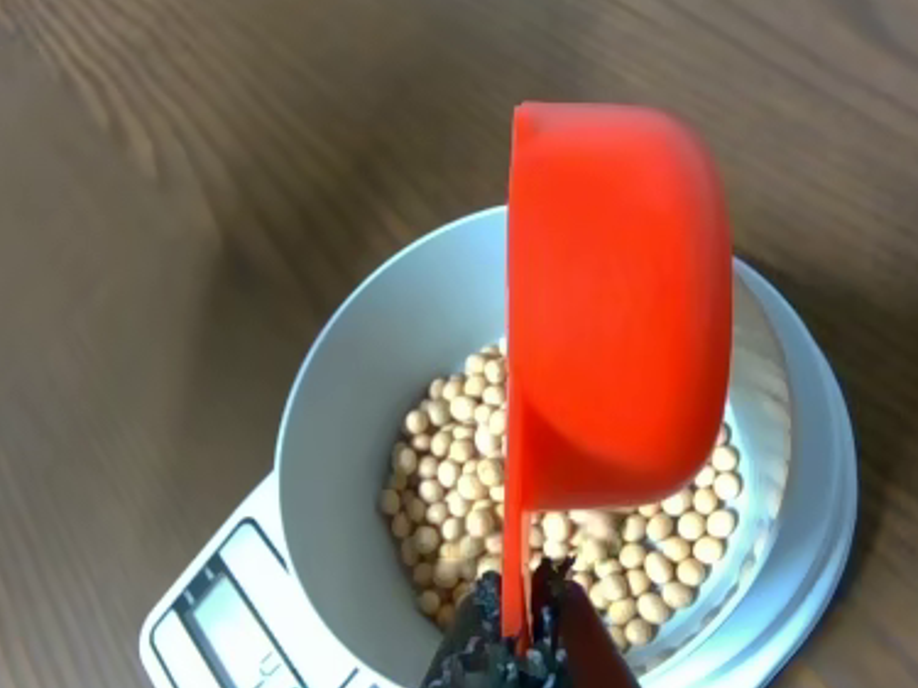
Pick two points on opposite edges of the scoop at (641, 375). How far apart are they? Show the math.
Physical size ≈ 2.7 cm
Edges: (510, 374), (726, 376)
Size in the image = √((726 - 510)² + (376 - 374)²) = 216 px
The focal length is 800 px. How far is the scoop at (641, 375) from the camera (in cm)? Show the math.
Depth = focal length × physical size / size in the image = 800 × 2.7 / 216 = 10.0 cm
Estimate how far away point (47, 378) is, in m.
0.356
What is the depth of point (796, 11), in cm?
30.5
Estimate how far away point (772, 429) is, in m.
0.174
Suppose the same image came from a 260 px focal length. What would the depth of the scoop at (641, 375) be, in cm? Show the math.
Depth = focal length × physical size / size in the image = 260 × 2.7 / 216 = 3.2 cm
